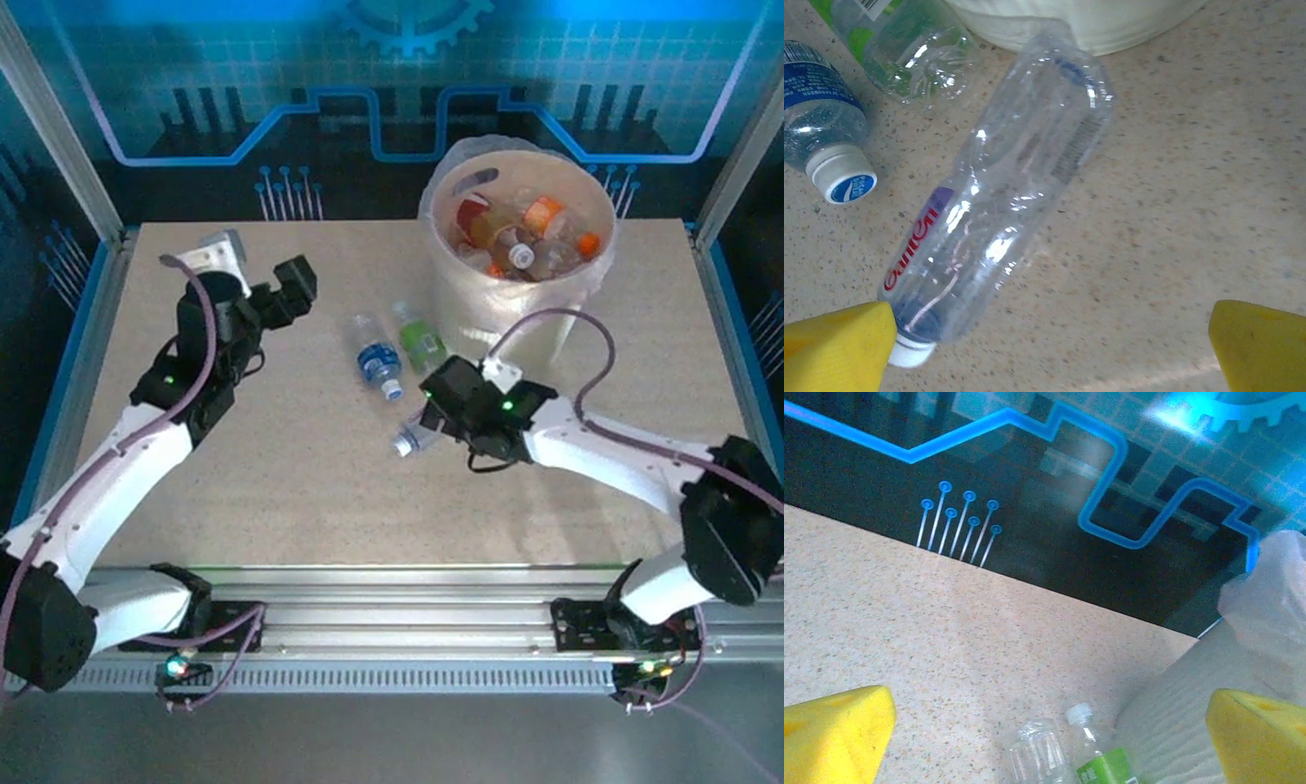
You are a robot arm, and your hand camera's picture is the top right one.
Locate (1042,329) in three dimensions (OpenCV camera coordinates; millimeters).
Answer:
(-2, 77, 188)

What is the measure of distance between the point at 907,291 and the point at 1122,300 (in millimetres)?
113

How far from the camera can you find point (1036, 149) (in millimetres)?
161

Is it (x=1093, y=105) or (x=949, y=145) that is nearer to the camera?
(x=1093, y=105)

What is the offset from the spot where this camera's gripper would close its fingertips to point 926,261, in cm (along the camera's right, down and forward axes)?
(-5.8, -0.5, 5.8)

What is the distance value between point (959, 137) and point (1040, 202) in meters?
0.077

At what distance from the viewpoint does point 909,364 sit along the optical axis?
0.167 metres

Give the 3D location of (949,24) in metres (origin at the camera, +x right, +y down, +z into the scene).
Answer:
(-0.051, -0.092, 0.166)

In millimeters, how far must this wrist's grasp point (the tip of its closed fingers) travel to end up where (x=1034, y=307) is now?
101

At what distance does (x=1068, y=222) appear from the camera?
0.616ft

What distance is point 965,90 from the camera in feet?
0.655

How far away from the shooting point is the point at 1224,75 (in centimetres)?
17.2

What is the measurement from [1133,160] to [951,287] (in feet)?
0.390

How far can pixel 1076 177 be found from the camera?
0.188 m

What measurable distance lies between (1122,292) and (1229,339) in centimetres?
9.6

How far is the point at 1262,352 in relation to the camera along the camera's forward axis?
72mm

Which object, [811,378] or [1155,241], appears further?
[1155,241]

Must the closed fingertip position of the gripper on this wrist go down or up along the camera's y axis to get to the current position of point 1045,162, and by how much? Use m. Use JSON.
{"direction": "up", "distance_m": 0.053}

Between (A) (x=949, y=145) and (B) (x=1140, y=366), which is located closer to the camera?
(B) (x=1140, y=366)

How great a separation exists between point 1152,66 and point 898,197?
180mm

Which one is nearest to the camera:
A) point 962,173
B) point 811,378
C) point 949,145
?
point 811,378

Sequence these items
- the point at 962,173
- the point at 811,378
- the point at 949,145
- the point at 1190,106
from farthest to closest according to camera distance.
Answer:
the point at 949,145
the point at 1190,106
the point at 962,173
the point at 811,378

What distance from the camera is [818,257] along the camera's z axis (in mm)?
228

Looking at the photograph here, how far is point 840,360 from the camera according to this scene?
7.1cm

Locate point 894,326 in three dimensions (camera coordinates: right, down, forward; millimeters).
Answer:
(-46, 39, 96)

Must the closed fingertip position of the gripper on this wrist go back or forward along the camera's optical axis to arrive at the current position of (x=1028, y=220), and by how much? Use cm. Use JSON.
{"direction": "forward", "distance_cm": 7.7}

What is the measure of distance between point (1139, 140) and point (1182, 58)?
0.168 ft
